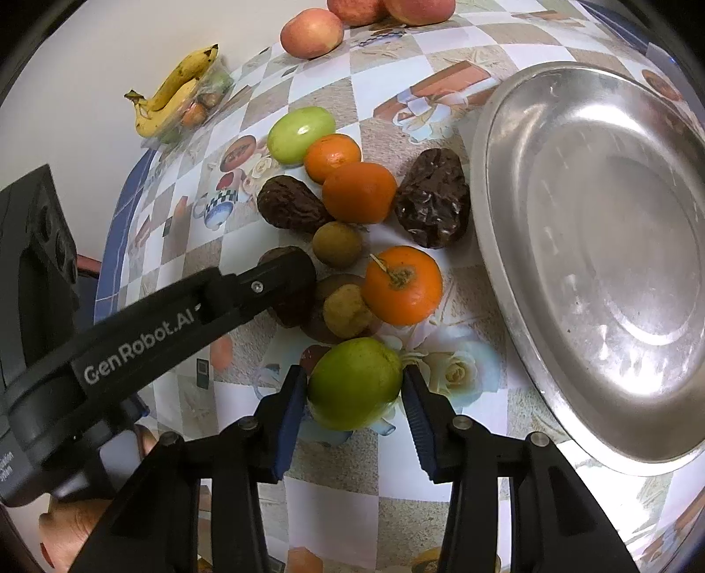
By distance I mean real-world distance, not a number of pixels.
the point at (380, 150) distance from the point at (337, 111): 6.4 centimetres
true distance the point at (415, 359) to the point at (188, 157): 38.0 centimetres
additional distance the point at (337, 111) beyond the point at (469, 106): 4.5 centimetres
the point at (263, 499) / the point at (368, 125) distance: 28.4 centimetres
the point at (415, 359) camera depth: 12.9 centimetres
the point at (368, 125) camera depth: 16.4 centimetres
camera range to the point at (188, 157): 28.6 centimetres
